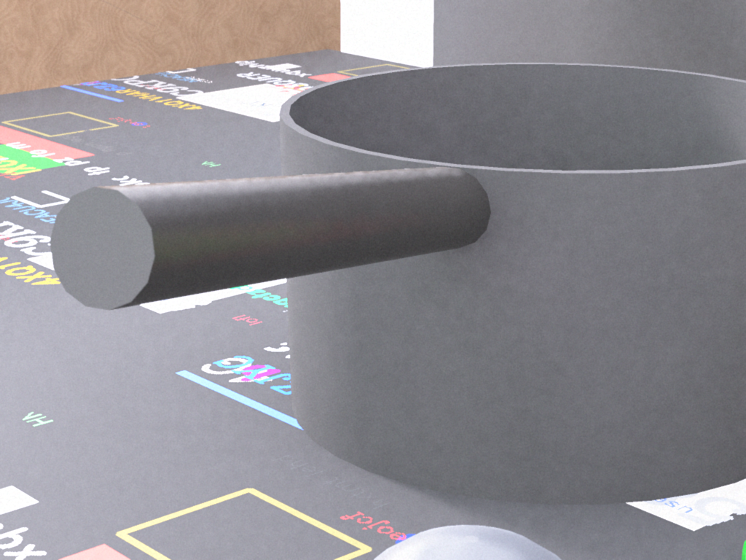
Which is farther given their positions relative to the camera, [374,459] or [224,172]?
[224,172]

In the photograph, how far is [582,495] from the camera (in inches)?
18.66

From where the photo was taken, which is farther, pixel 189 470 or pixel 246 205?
pixel 189 470

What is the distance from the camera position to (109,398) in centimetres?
55.3

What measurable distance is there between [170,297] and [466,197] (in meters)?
0.14

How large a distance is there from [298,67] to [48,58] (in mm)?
172

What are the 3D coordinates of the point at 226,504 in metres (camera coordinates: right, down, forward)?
(-0.041, 0.062, 0.474)

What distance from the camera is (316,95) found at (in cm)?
55.9

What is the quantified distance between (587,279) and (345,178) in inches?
3.81

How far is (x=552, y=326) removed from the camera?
0.46 m

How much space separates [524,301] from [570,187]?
0.03 meters

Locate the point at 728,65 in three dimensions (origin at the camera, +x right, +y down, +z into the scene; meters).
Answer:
(0.231, -0.140, 1.111)

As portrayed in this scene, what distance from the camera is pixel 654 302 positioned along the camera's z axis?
1.503 feet

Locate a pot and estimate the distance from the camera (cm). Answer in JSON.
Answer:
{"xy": [521, 290], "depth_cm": 45.7}

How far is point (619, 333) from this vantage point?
459 mm

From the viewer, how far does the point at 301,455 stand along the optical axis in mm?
508

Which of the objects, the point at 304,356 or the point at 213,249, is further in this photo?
the point at 304,356

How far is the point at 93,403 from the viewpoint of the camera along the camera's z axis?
54.9 centimetres
